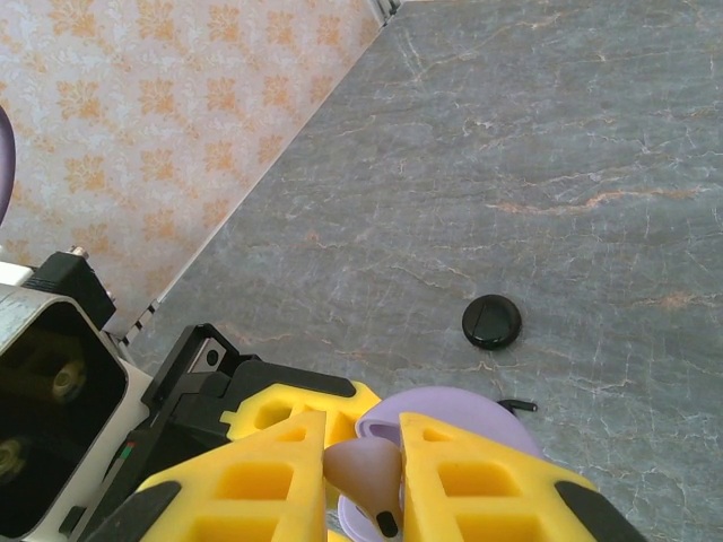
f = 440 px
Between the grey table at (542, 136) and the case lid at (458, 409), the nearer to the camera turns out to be the case lid.
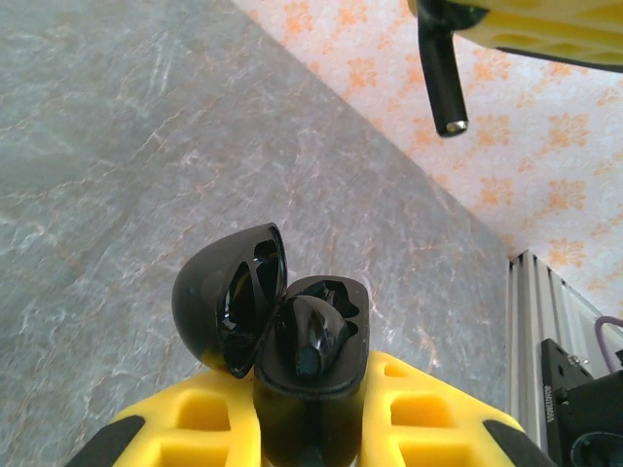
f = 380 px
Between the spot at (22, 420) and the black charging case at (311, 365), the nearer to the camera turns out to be the black charging case at (311, 365).
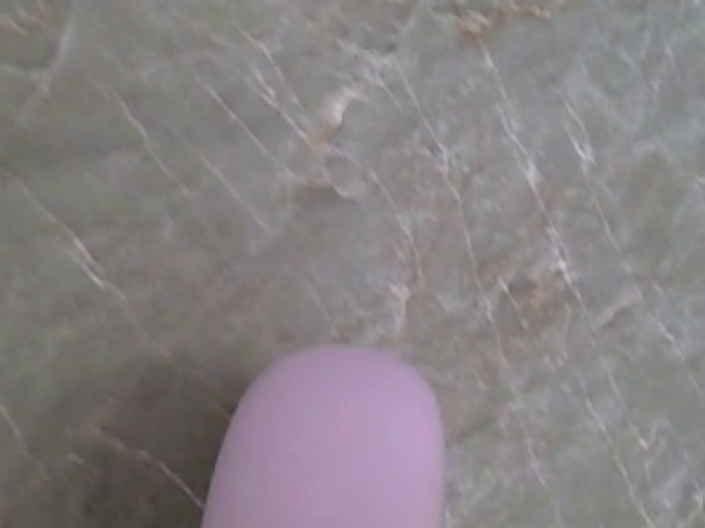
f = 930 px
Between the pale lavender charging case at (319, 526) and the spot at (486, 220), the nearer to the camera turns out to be the pale lavender charging case at (319, 526).
